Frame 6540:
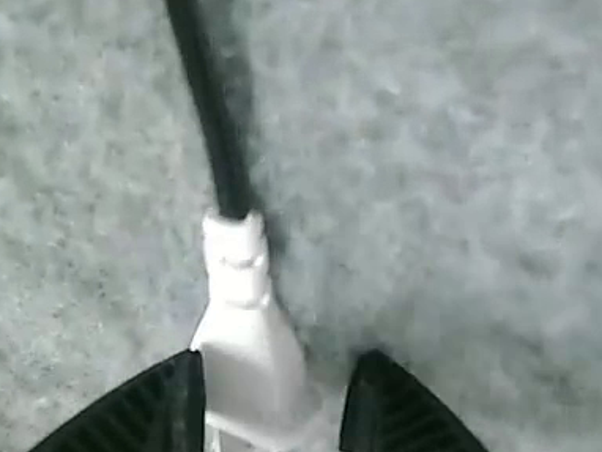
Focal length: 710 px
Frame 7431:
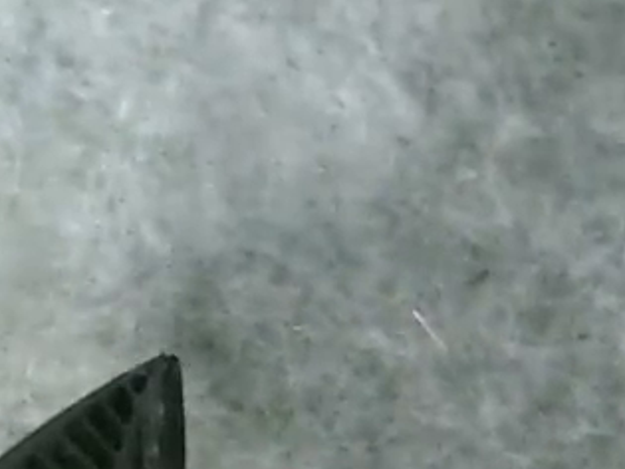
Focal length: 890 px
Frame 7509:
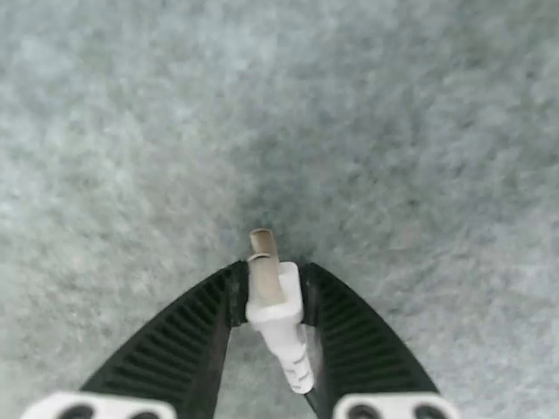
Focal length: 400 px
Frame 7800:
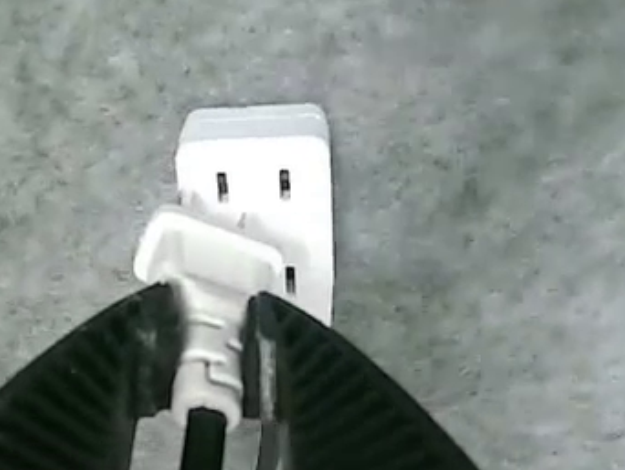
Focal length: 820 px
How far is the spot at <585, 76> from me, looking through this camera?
16.9cm

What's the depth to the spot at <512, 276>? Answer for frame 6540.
10.3cm

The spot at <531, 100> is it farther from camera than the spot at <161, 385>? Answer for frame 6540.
no

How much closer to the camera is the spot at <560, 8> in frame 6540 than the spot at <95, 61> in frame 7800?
8.0cm

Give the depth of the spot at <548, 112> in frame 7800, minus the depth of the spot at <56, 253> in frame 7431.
5.0cm

